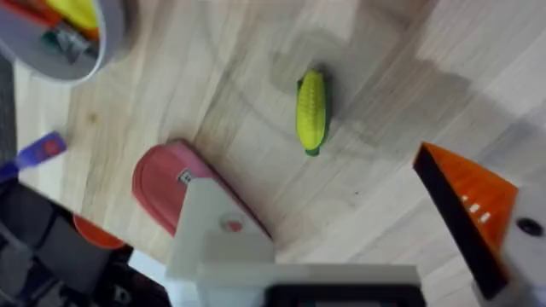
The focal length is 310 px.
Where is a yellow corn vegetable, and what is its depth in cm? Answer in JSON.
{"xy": [310, 111], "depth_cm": 31.2}
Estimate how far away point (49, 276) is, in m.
1.123
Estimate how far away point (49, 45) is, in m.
0.384
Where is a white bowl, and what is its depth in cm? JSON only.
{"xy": [59, 34], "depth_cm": 37.8}
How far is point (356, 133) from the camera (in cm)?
34.6
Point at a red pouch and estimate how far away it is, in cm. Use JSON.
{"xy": [162, 178], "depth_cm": 39.6}
